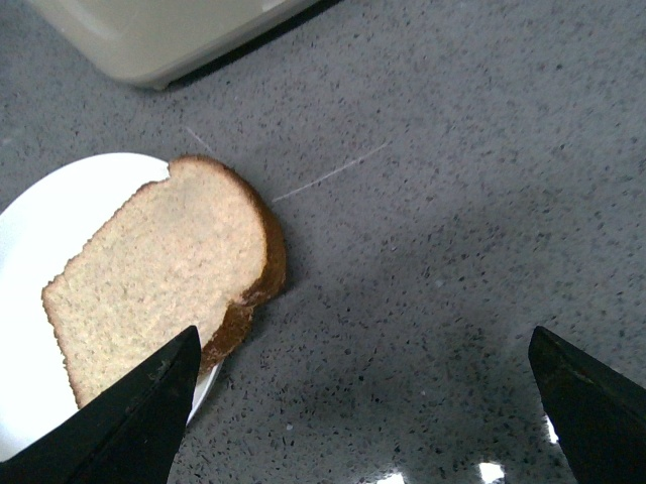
How far does the hand have to reach forward to get level with the plate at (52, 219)? Tell me briefly. Around 14.5 cm to go.
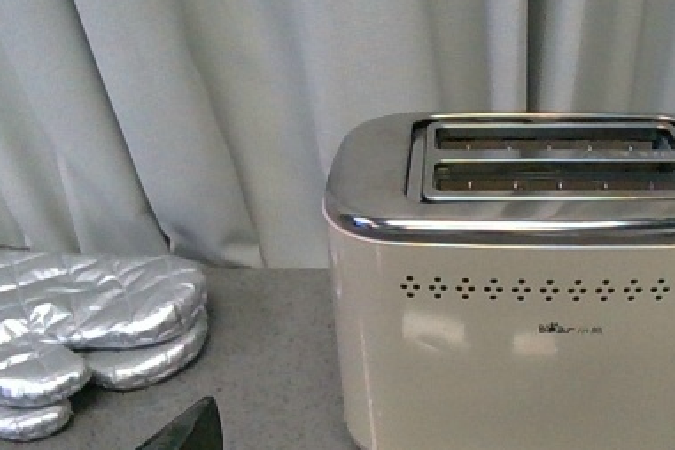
How far does the hand have to reach forward to get level with the toaster? Tell me briefly. Around 20.6 cm to go.
